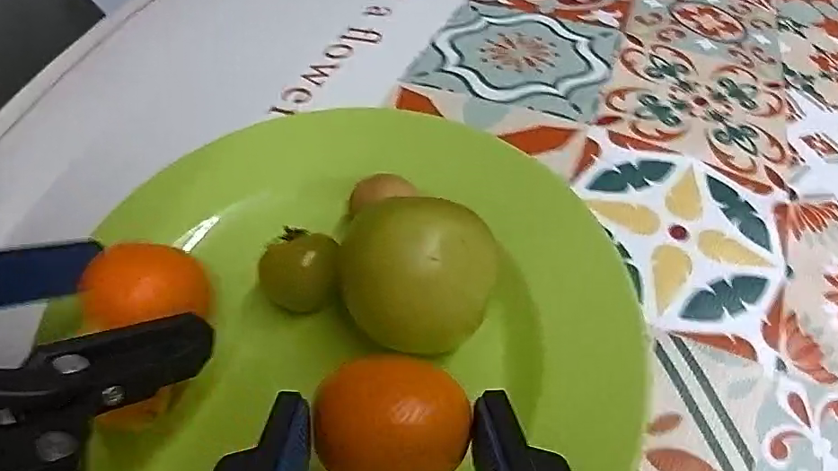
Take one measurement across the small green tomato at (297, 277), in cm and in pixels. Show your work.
Actual size ≈ 2.8 cm
Opposite edges: (297, 314), (299, 231)
Size in the image = √((299 − 297)² + (314 − 231)²) = 83 px
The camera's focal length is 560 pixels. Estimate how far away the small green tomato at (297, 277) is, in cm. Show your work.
Distance from the camera = focal length × actual size ÷ size in the image = 560 × 2.8 ÷ 83 = 18.9 cm
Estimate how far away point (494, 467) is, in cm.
9.4
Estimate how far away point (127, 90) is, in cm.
32.0
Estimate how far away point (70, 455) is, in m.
0.079
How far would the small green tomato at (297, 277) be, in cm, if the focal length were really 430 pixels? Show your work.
Distance from the camera = focal length × actual size ÷ size in the image = 430 × 2.8 ÷ 83 = 14.5 cm
